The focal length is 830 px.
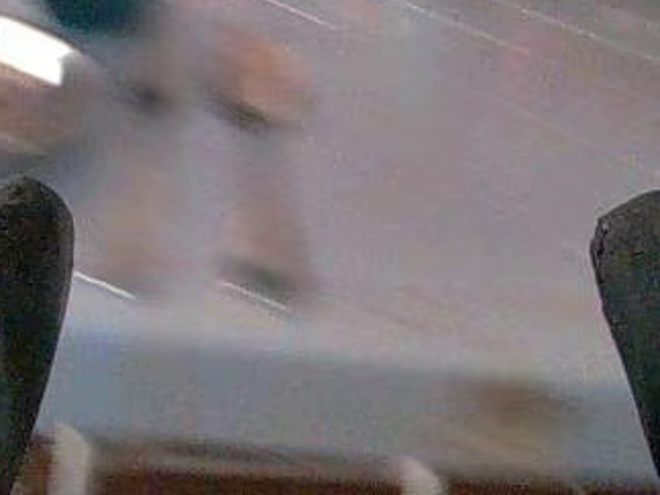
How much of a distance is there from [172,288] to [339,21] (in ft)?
1.031

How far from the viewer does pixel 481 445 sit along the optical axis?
0.819 ft

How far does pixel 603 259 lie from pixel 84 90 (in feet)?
0.791

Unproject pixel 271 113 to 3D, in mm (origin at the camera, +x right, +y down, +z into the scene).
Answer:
(-25, -58, 354)

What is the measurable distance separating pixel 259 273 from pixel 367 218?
5.7 centimetres

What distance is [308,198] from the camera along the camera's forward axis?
0.298 m

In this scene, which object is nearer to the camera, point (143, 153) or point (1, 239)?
point (1, 239)

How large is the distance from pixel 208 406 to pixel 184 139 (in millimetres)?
123

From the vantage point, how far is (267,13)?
0.491 meters

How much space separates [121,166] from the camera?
0.958ft

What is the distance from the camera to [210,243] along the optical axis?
10.25 inches

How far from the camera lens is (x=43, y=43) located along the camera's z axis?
315mm

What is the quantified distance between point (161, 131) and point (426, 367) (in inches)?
5.88

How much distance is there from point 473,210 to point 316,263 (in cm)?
8.2

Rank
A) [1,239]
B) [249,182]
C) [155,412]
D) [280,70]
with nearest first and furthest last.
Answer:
[1,239] → [155,412] → [249,182] → [280,70]

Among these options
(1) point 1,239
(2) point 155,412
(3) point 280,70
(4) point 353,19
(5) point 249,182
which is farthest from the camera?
(4) point 353,19

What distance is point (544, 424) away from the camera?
0.818 feet

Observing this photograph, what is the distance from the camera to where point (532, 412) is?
24.7cm

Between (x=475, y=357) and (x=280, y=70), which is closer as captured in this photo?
(x=475, y=357)

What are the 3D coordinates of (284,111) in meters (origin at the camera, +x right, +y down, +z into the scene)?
(-0.020, -0.060, 0.360)

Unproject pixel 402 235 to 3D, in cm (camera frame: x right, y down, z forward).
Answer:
(2.4, -0.5, 28.7)

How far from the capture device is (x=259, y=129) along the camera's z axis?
1.114ft

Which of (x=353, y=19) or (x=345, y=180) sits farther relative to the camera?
(x=353, y=19)
